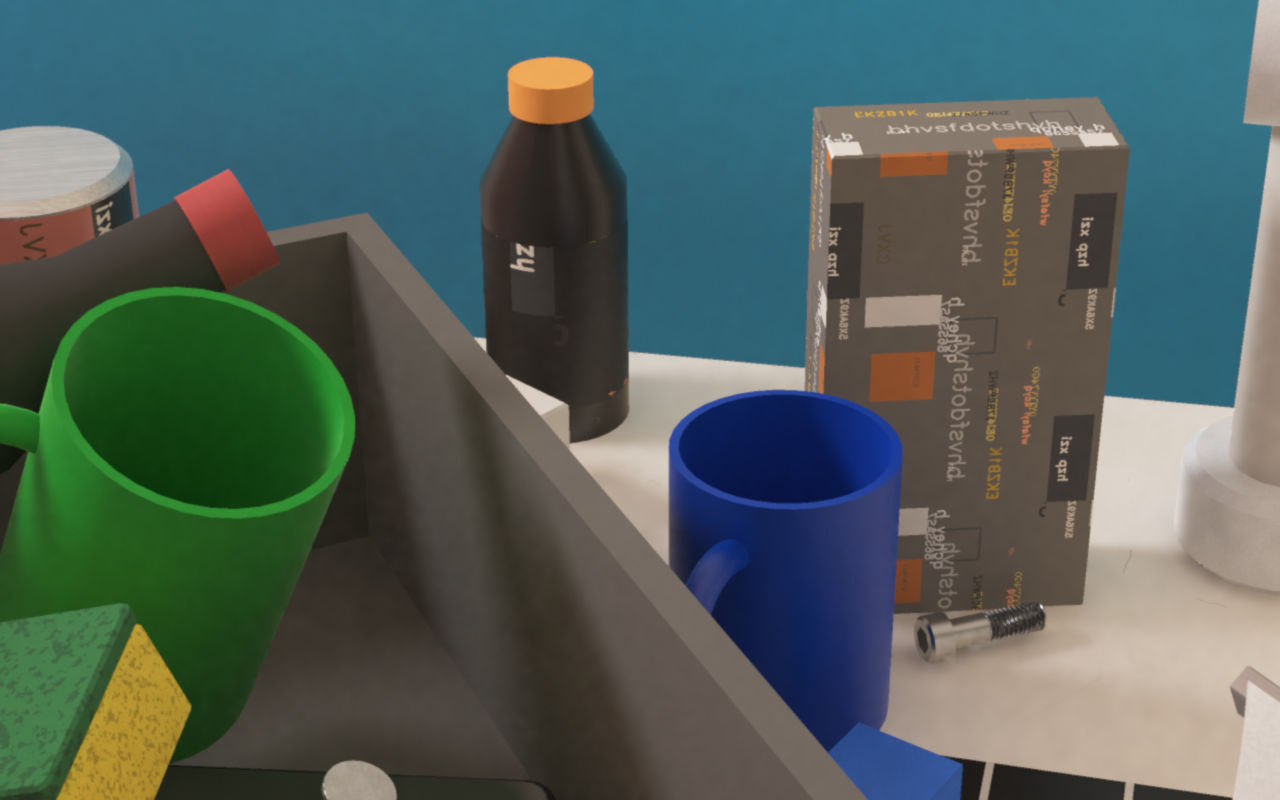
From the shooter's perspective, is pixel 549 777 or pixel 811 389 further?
pixel 811 389

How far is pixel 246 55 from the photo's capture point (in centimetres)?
109.5

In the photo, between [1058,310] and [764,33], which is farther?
[764,33]

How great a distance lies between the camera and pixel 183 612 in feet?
2.024

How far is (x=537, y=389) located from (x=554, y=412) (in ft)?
0.170

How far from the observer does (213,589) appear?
0.612 meters

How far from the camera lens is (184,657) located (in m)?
0.632

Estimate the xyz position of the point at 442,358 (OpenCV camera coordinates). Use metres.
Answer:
(-0.058, -0.012, 0.704)

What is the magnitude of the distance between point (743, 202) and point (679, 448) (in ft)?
1.264

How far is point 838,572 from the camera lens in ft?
2.261

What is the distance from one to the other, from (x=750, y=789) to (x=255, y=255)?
21.6 centimetres

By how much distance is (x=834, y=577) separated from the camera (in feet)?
2.262

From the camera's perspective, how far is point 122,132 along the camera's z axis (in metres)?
1.128

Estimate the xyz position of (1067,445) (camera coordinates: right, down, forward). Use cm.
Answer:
(13.7, 1.5, 76.3)

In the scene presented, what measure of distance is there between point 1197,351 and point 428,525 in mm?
451

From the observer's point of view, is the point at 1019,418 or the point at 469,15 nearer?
the point at 1019,418

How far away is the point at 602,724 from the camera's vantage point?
25.22 inches
